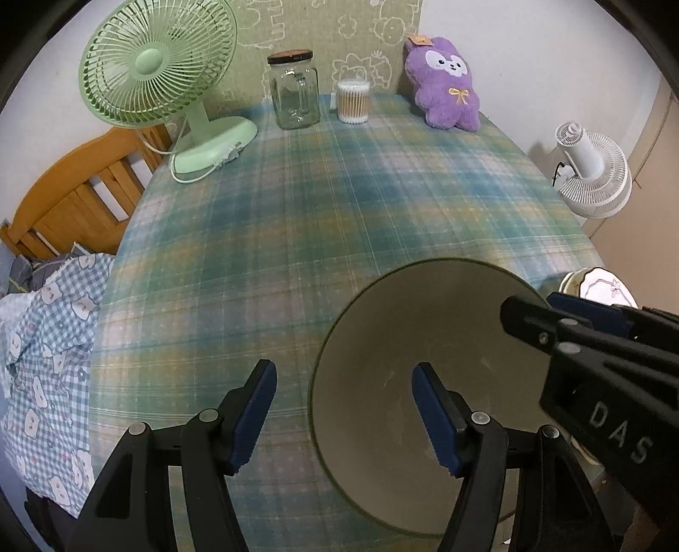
[request] The surface at <311, 209> — depth? Round it. Reply in plain English.
[reply] Looks like 28 cm.
[request] Using depth, how far is the surface at <172, 455> from the surface at <304, 183>? Round it. Reply in plain English.
[reply] Around 31 cm, point to point.
[request] Judging from the image, how far is the surface at <311, 209> from the surface at <513, 139>? Round it. Reply in plain English.
[reply] approx 70 cm
[request] how far apart the surface at <494, 372> and the surface at <377, 77>
Round it. Reply in plain English.
[reply] Looks like 57 cm.
[request] How far off is the surface at <304, 183> from whoever took this picture? Round it. Reply in plain English.
[reply] It's 30 cm away.
[request] depth from camera for the surface at <377, 77>
Round it. Reply in plain English.
[reply] Estimated at 40 cm.
